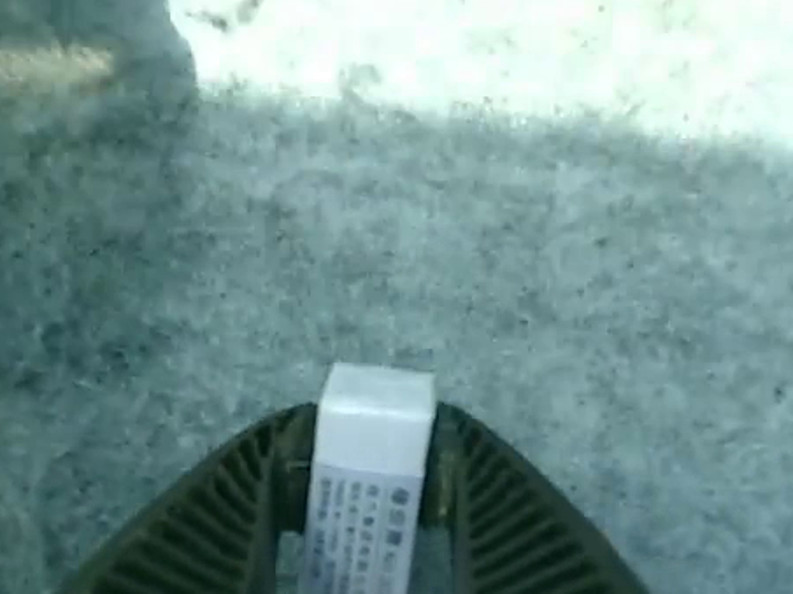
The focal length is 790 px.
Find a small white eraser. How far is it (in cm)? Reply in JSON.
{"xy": [358, 531], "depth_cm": 11.7}
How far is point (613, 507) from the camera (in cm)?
14.6
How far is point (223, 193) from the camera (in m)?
0.144
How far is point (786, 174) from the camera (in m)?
0.135
